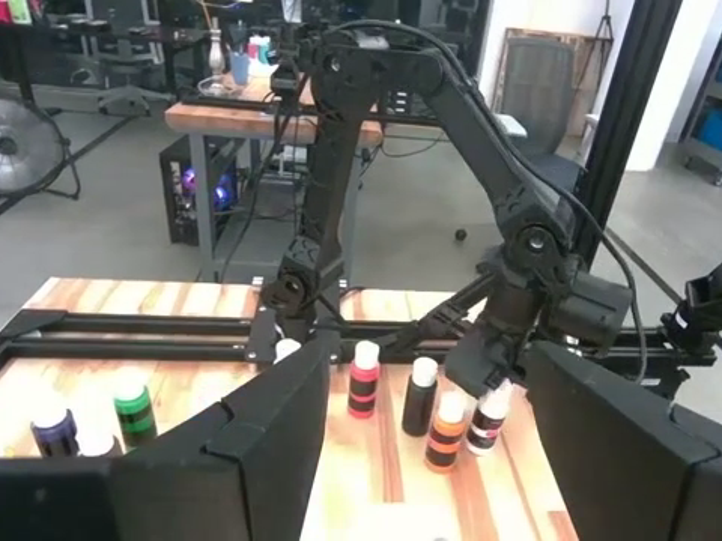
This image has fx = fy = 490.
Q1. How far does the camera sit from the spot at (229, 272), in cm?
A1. 217.4 cm.

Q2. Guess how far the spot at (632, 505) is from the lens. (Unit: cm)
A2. Close to 6.7 cm.

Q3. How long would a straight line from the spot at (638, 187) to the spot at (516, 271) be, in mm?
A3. 4026 mm

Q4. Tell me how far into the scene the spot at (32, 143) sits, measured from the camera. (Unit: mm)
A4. That's 2901 mm.

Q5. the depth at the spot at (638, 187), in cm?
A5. Maybe 382.1 cm.

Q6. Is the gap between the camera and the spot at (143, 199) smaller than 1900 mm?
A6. No.

